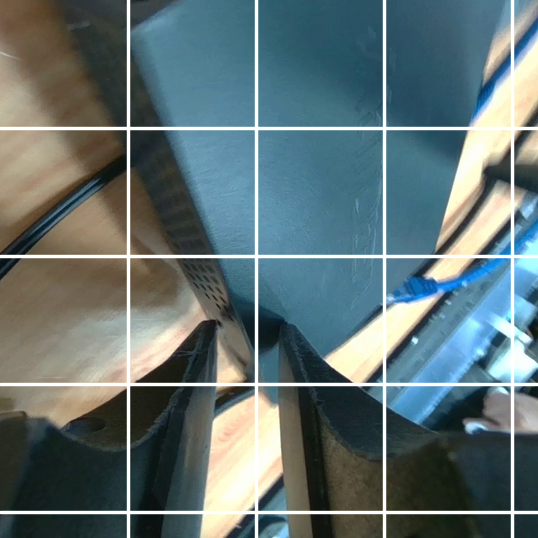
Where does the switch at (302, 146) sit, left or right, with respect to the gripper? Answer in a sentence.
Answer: Relative to my fingers, the switch at (302, 146) is on my right.
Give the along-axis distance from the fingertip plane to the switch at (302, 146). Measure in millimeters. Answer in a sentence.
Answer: Along the tool axis, the switch at (302, 146) sits beyond the tool tip by 6 millimetres.
